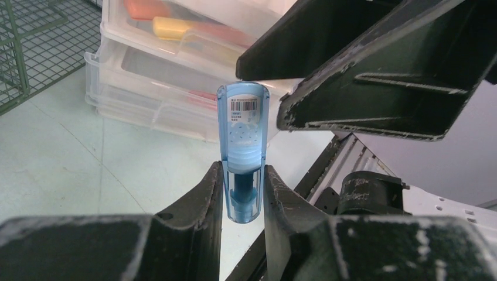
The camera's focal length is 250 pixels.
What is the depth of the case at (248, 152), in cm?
13.6
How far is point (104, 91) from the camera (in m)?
0.306
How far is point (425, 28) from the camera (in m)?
0.098
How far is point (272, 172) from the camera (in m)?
0.130
